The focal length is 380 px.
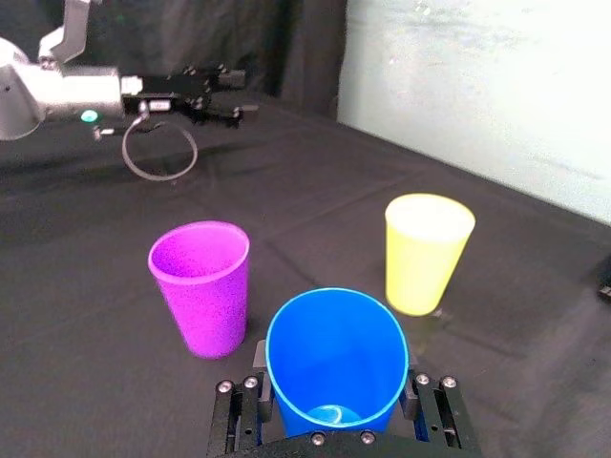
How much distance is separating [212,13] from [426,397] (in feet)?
2.862

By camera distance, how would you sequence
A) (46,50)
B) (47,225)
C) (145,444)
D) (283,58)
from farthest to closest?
(283,58), (47,225), (46,50), (145,444)

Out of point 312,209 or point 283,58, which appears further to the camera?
point 283,58

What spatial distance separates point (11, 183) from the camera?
496 millimetres

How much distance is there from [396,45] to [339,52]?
13.5 centimetres

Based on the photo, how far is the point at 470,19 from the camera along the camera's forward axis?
0.723 meters

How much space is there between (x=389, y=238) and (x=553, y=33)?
1.938 ft

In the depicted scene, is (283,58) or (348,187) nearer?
(348,187)

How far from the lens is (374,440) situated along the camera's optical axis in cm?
11.7

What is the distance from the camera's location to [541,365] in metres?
0.269

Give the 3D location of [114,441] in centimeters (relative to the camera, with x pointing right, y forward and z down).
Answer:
(-11.6, 22.1, 12.2)

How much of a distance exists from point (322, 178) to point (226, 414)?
406mm

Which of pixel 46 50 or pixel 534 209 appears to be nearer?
pixel 46 50

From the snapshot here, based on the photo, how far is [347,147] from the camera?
615 millimetres

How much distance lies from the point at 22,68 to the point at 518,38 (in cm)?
74.7

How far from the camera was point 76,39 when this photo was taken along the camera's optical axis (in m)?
0.358

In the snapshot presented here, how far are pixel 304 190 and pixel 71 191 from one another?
0.300m

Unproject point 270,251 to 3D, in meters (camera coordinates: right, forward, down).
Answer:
(-0.039, 0.379, 0.016)

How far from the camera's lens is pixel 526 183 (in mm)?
740

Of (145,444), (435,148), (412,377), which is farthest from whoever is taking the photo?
(435,148)

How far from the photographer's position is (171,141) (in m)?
0.630

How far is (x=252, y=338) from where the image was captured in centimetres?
28.7

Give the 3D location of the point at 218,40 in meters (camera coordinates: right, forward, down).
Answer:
(-0.201, 0.824, -0.430)
